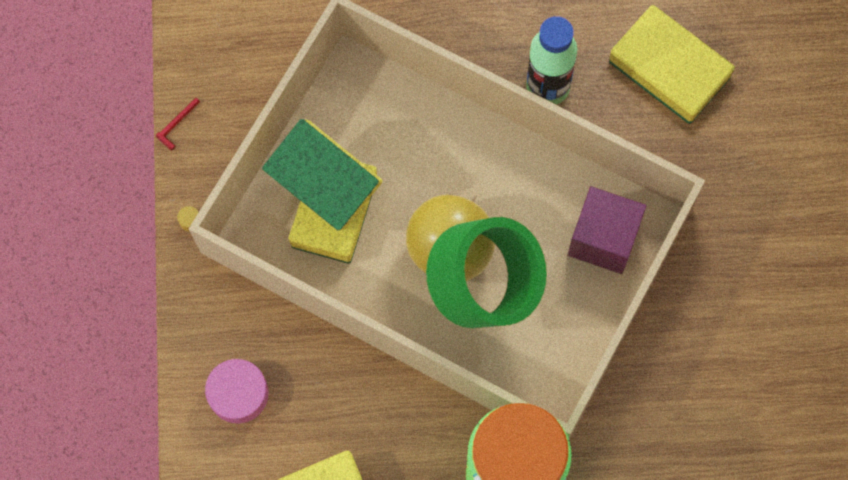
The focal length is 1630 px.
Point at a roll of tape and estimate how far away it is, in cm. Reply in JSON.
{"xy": [518, 266], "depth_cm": 143.1}
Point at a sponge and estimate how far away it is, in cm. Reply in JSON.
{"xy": [322, 174], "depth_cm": 144.5}
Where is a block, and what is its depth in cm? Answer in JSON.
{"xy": [606, 230], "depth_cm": 145.4}
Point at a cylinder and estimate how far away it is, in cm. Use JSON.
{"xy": [236, 391], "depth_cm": 144.9}
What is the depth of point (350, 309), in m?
1.42
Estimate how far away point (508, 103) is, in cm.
150.8
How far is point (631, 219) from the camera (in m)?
1.46
